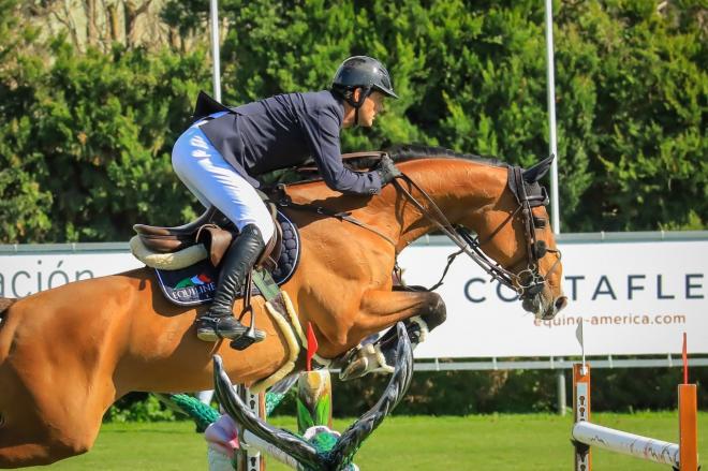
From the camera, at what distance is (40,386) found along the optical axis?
12.2 metres

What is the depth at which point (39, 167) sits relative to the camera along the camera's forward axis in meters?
28.4

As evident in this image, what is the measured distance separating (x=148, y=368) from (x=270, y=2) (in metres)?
16.6

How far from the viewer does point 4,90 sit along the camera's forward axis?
94.9 feet

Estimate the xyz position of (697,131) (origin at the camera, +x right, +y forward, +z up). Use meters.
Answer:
(3.92, 28.34, 1.19)

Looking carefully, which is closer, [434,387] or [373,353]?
[373,353]

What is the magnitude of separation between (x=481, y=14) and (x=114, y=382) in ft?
55.6

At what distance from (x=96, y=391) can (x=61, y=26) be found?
88.4ft

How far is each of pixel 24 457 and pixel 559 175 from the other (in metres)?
16.8

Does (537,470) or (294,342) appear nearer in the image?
(294,342)

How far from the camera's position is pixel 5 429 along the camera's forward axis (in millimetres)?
12266

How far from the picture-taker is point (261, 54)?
2866cm

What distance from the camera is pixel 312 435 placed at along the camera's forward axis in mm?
11359

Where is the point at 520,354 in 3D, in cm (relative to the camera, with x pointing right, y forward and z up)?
(167, 2495, -119)

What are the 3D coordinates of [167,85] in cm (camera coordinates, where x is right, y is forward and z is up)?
(-218, 2912, 176)

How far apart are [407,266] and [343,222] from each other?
38.0ft

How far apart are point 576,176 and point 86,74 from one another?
575cm

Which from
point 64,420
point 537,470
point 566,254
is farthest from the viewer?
point 566,254

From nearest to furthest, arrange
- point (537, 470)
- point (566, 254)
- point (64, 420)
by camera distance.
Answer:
point (64, 420) → point (537, 470) → point (566, 254)

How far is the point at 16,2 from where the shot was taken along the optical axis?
29469 mm

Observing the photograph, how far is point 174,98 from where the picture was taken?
2900cm

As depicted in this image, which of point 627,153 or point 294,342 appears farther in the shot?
point 627,153

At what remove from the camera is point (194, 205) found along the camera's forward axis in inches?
1121
